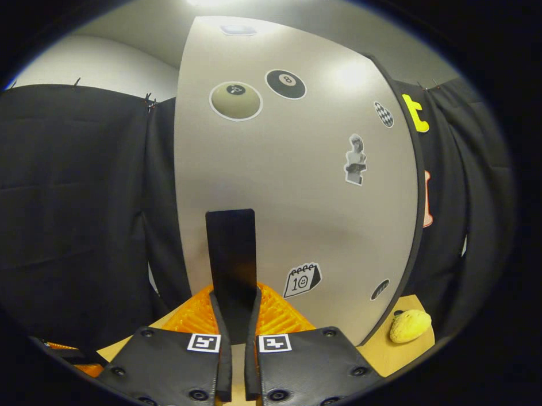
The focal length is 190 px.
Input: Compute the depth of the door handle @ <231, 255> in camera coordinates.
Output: 9.8cm
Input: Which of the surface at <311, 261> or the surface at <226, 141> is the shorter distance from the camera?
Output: the surface at <226, 141>
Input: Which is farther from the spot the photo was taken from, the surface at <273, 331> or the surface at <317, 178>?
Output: the surface at <317, 178>
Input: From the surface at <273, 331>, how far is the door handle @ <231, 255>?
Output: 5.4cm
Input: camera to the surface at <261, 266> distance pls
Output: 13.8cm
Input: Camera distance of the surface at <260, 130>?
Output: 13.4cm
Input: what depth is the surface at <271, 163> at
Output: 13.8cm
